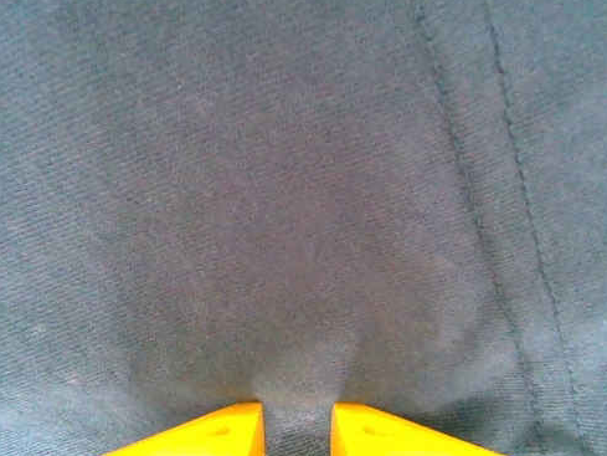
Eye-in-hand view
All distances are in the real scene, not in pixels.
- Between pixel (561, 244) and pixel (1, 431), how far is it?
- My estimate is 9.0 centimetres.
- What's the distance to pixel (561, 244) from the camera position?
- Close to 6.7 centimetres.
- Estimate how far from the lens pixel (160, 179) is.
- About 6.2 centimetres.
- What is the depth value of pixel (222, 174)?
- Its depth is about 6.2 centimetres.
- Tell me if pixel (407, 377) is nearer to the camera than 10 centimetres.
- yes
- Can you estimate how far pixel (407, 377) is from pixel (562, 331)?
- Approximately 2.4 centimetres.
